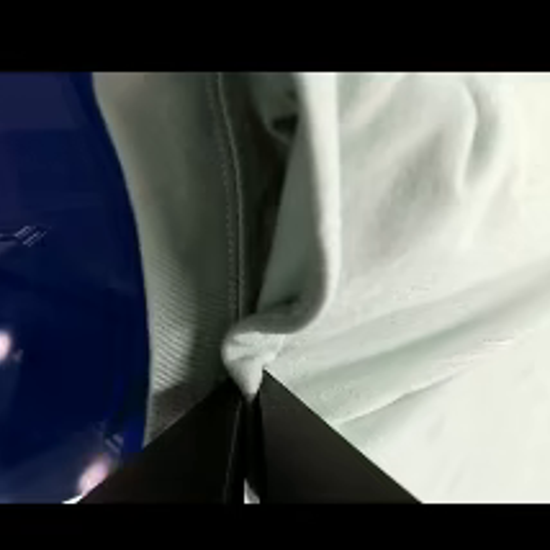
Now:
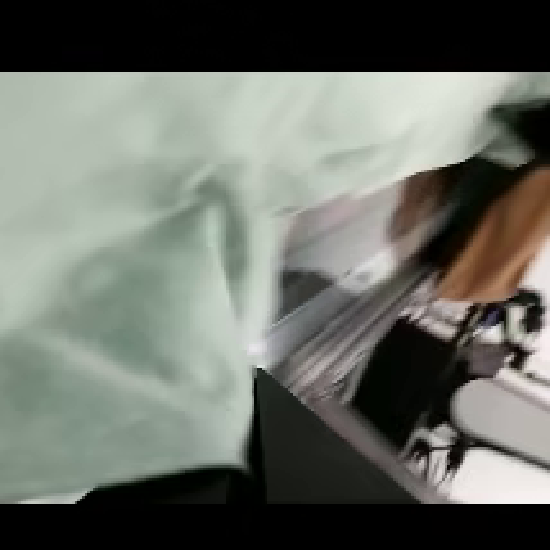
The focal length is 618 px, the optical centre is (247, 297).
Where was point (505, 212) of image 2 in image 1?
out of view
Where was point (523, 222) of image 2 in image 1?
out of view
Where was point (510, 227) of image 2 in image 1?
out of view
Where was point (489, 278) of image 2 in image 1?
out of view
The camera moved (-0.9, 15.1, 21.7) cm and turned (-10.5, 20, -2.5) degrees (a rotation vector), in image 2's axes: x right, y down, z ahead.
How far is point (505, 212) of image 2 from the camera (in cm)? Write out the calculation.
Same point in image 1: out of view, so can't triangulate
Estimated depth ≈ 72.1 cm
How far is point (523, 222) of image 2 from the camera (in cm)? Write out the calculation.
Same point in image 1: out of view, so can't triangulate
Estimated depth ≈ 73.7 cm
